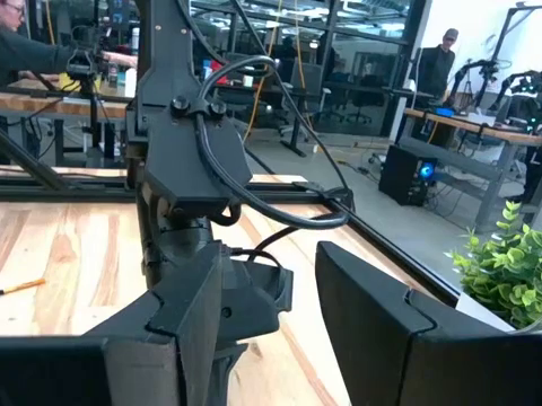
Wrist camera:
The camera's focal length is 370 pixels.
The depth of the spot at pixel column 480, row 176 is 3.17 m.
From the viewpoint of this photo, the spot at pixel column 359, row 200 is 3.43 m away.
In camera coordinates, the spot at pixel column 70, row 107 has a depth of 1.40 m.
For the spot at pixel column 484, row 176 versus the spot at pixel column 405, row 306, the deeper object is the spot at pixel column 484, row 176.
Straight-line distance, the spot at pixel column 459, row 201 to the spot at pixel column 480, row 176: 0.41 m.
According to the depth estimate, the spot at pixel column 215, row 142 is 0.22 m from the camera.
